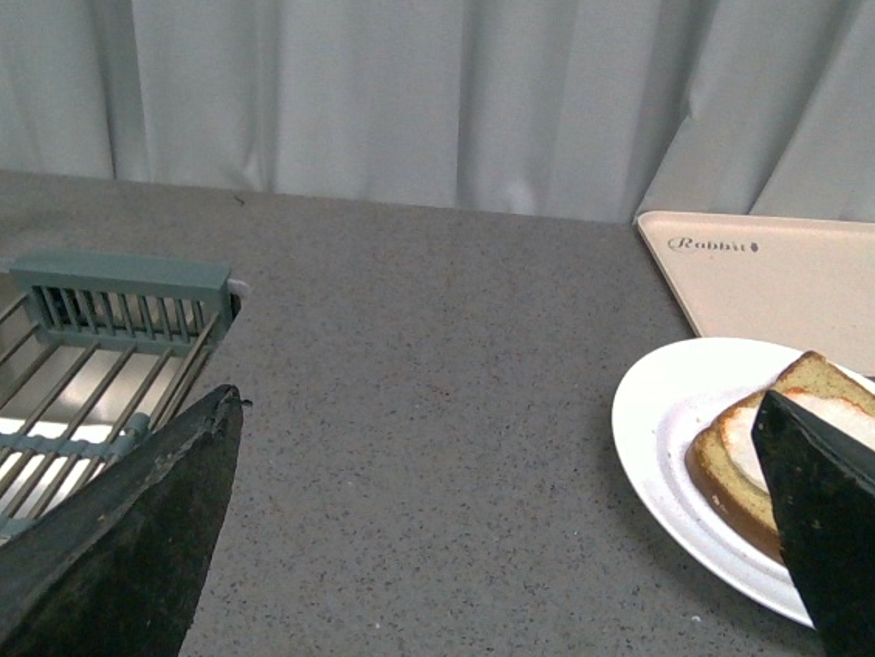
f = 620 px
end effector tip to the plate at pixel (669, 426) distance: 14 inches
